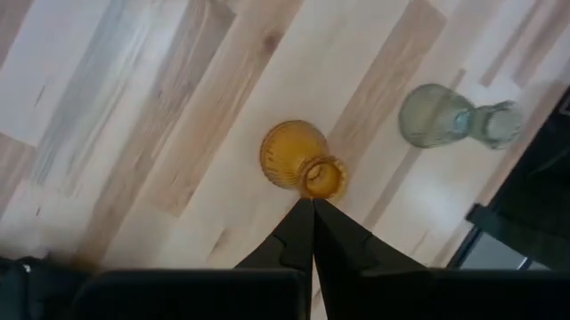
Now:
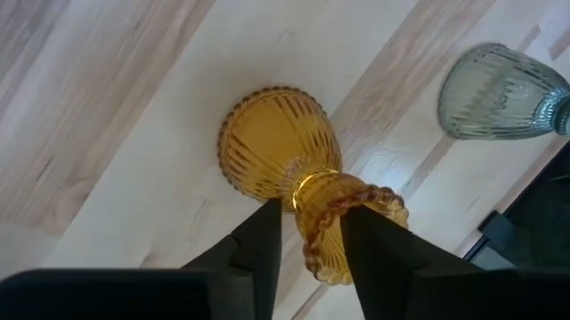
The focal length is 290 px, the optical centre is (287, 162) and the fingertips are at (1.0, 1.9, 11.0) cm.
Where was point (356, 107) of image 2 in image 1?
[341, 133]
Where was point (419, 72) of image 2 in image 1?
[379, 108]
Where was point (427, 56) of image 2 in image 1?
[382, 99]
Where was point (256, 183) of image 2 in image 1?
[281, 174]
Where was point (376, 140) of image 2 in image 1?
[359, 153]
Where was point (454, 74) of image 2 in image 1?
[406, 106]
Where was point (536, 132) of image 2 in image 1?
[458, 135]
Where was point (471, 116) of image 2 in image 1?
[428, 132]
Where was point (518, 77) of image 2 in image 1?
[446, 104]
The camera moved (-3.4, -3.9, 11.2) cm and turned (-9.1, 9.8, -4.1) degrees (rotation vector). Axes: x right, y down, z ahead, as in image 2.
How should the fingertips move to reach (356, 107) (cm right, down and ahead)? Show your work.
Match in image 1: (341, 133)
Lens distortion: small
With the camera's turn undone = (341, 133) rotated by (9.1, -9.8, 4.1) degrees = (295, 88)
Shift in x = 295 - 356 = -61 px
Pixels from centre = 295 - 287 = 8 px
Depth = (focal length * move right - pixels from centre * move ahead) / shift = (290 * (-3.4) - 8 * 11.2) / (-61) = (-986 - 89.6) / (-61) = -1075.6 / (-61) = 17.6 cm
Right of the camera = (x - centre x) * depth / focal length = (356 - 287) * 17.6 / 290 = 4.2 cm
Down from the camera = (y - centre y) * depth / focal length = (107 - 162) * 17.6 / 290 = -3.3 cm
Offset = (right, down, depth) - fingertips = (4.2, -3.3, 17.6) - (1.0, 1.9, 11.0) = (3.2, -5.2, 6.6) cm
Would the fingertips close on that exact spot? no
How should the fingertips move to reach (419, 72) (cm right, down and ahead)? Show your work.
Match in image 1: (379, 108)
Lens distortion: small
With the camera's turn undone = (379, 108) rotated by (9.1, -9.8, 4.1) degrees = (334, 67)
Shift in x = 334 - 419 = -85 px
Pixels from centre = 334 - 287 = 47 px
Depth = (focal length * move right - pixels from centre * move ahead) / shift = (290 * (-3.4) - 47 * 11.2) / (-85) = (-986 - 526.4) / (-85) = -1512.4 / (-85) = 17.8 cm
Right of the camera = (x - centre x) * depth / focal length = (419 - 287) * 17.8 / 290 = 8.1 cm
Down from the camera = (y - centre y) * depth / focal length = (72 - 162) * 17.8 / 290 = -5.5 cm
Offset = (right, down, depth) - fingertips = (8.1, -5.5, 17.8) - (1.0, 1.9, 11.0) = (7.1, -7.4, 6.8) cm
Would the fingertips close on that exact spot? no
